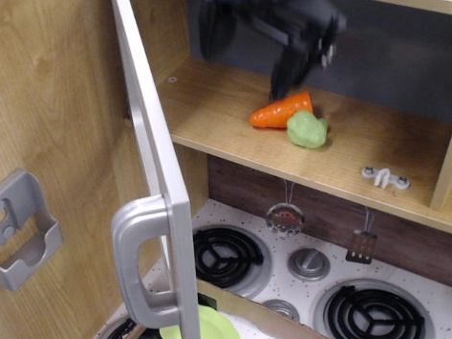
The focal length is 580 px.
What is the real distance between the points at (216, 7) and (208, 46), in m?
0.030
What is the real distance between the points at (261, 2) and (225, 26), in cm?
5.3
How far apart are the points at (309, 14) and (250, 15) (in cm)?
4.2
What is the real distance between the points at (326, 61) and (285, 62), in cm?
2.4
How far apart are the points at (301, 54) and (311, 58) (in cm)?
1.2
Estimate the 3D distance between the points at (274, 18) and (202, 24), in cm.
5.0
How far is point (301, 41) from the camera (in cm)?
34.2
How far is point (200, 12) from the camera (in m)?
0.375
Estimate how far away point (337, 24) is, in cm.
33.1
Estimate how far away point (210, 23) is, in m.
0.374
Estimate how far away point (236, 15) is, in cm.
36.9
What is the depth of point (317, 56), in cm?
34.6
